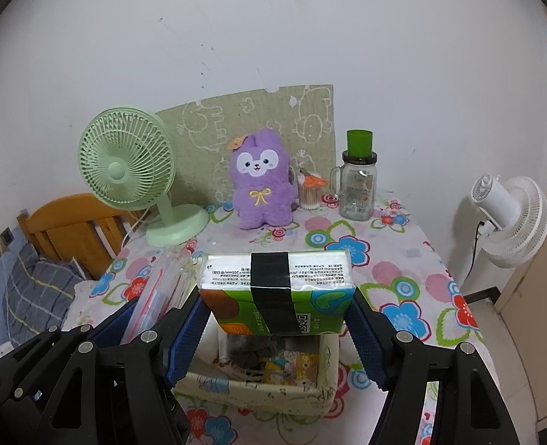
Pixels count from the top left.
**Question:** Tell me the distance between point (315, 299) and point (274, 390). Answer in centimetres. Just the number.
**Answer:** 10.2

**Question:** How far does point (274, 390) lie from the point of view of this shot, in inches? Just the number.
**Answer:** 5.5

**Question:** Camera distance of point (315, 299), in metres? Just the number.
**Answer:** 0.096

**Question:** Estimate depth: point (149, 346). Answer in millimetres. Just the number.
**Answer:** 66

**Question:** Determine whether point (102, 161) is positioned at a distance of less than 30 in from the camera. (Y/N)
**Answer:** Y

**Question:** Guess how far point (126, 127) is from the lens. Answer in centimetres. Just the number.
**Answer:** 31.7

